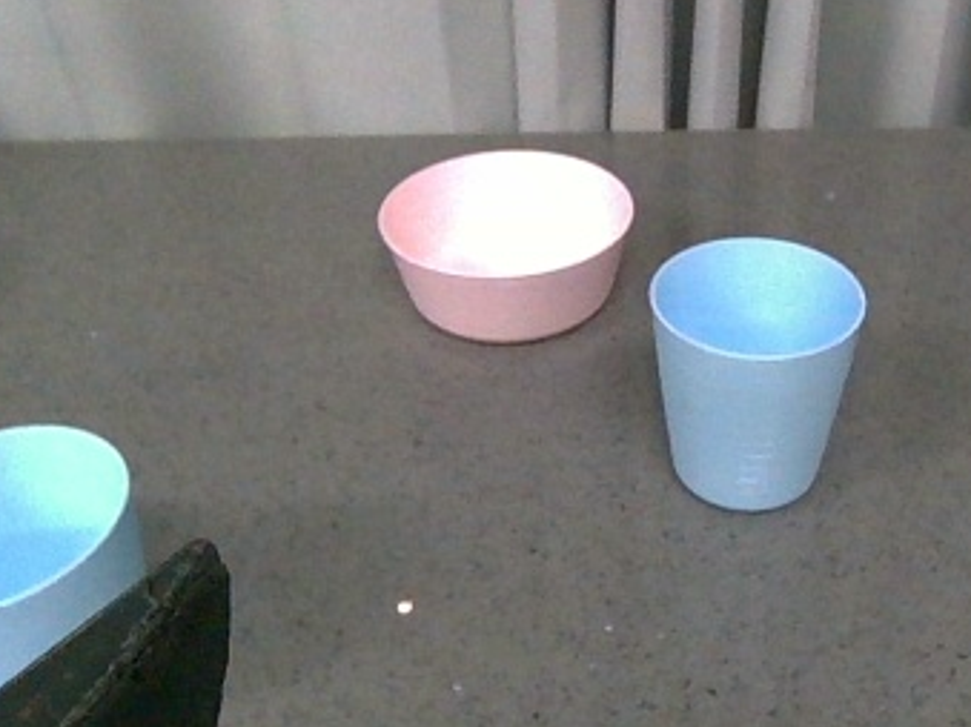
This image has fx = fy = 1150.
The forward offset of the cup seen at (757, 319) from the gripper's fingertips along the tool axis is 31.0 cm.
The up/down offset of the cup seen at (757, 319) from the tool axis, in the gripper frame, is 15.7 cm down.
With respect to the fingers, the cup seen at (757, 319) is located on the right.
